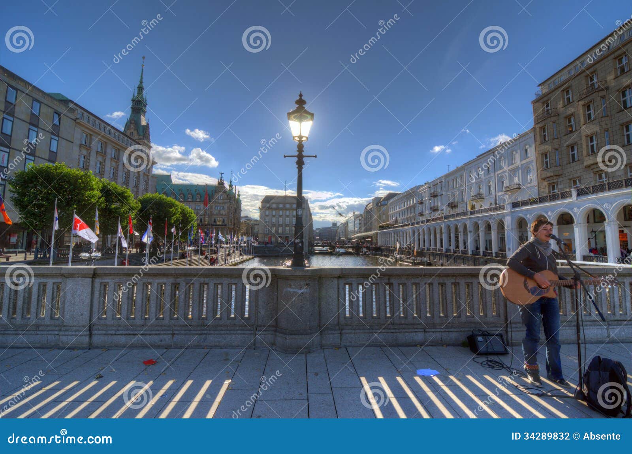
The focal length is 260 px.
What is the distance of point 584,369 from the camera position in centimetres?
359

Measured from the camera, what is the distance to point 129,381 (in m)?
3.71

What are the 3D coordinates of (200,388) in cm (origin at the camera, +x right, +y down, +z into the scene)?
(-154, 216, 352)

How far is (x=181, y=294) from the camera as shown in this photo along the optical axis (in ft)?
16.8

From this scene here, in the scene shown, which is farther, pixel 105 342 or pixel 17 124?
pixel 17 124

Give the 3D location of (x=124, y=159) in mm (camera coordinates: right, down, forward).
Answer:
(-39846, -13911, 54719)

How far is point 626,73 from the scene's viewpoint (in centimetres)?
2314

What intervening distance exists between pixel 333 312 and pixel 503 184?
46.1m

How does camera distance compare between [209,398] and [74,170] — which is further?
[74,170]

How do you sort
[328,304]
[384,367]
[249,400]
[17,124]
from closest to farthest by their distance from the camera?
[249,400]
[384,367]
[328,304]
[17,124]

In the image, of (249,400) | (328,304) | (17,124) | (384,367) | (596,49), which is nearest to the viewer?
(249,400)

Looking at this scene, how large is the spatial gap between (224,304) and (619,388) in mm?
5610

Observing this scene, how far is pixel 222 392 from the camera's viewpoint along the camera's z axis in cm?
345

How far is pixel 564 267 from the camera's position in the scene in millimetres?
5137

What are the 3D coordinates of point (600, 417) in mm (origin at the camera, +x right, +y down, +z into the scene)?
(3172, 2116, 2936)

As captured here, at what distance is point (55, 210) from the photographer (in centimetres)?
1836

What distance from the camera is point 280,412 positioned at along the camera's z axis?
10.0 feet

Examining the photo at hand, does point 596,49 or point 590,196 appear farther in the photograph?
point 596,49

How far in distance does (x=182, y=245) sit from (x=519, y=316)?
79549mm

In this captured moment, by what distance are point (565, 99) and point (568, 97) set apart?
0.46 meters

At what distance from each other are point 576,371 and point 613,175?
31951mm

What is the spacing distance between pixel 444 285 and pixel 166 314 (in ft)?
18.1

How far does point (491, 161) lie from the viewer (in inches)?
1682
